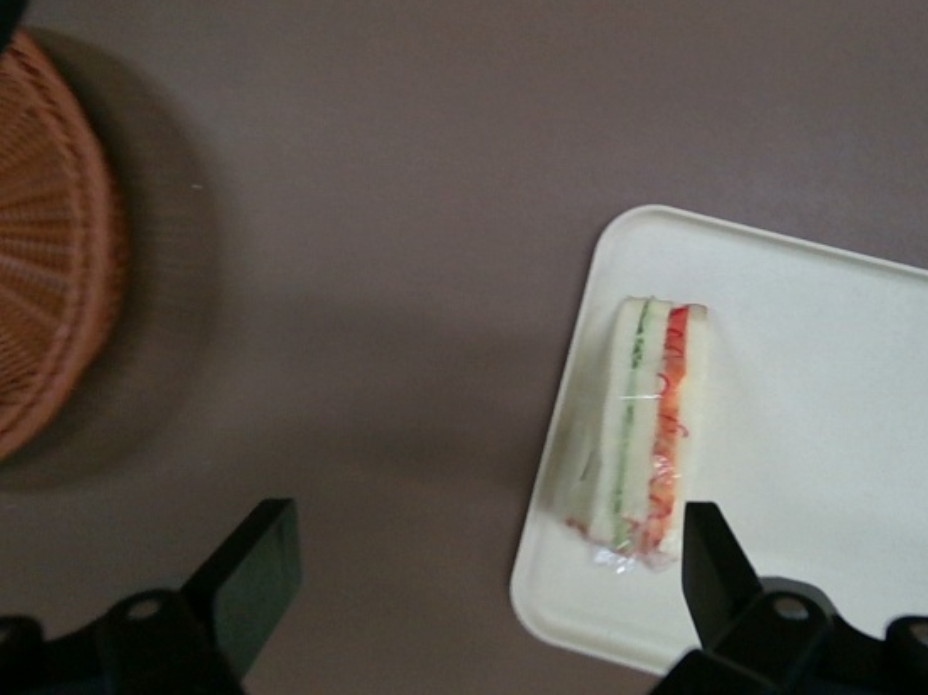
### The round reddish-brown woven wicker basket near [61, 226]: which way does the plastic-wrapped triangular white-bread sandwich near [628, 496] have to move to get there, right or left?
left

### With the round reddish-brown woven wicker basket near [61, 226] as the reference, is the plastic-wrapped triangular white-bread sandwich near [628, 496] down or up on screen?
down

